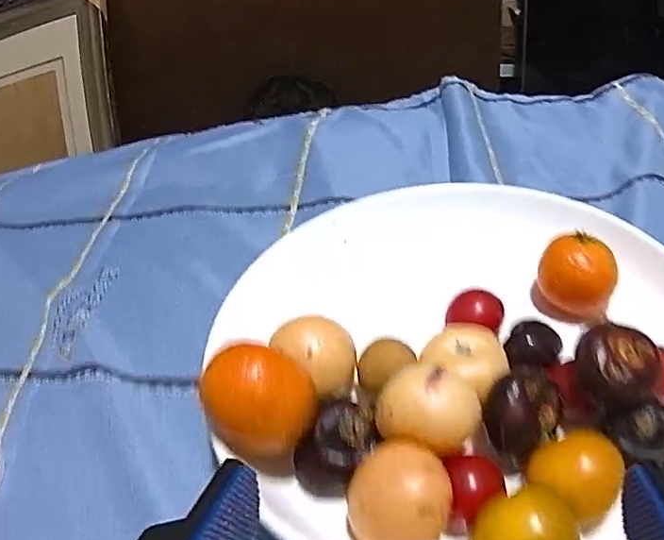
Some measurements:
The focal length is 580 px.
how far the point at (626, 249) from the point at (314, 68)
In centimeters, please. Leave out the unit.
99.0

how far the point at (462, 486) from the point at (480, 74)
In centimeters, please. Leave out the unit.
113.9

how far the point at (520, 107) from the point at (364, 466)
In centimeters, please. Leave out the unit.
40.9

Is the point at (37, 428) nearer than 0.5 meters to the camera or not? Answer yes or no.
Yes.

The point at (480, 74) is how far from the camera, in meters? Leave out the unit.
1.183

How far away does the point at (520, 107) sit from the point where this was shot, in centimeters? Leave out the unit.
50.2

